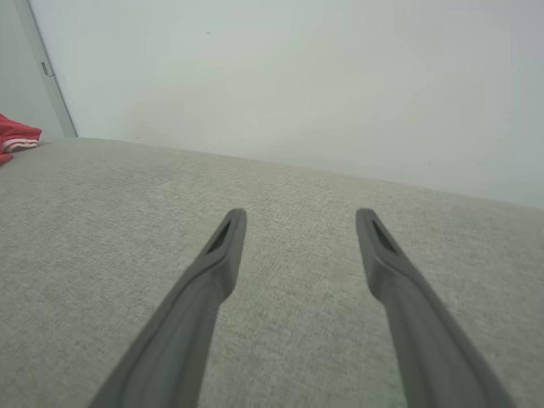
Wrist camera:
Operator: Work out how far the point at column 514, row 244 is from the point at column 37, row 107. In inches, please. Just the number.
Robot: 41.2
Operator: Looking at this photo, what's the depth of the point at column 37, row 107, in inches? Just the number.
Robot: 30.6
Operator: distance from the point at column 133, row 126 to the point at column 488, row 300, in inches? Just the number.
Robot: 31.4
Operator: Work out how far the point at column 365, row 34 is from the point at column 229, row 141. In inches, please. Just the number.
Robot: 13.0
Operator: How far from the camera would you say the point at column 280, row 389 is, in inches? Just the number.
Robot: 4.3
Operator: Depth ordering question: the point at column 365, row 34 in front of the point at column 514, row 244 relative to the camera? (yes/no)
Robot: no
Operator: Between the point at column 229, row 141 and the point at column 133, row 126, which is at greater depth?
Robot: point at column 133, row 126
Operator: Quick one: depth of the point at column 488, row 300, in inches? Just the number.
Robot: 5.3
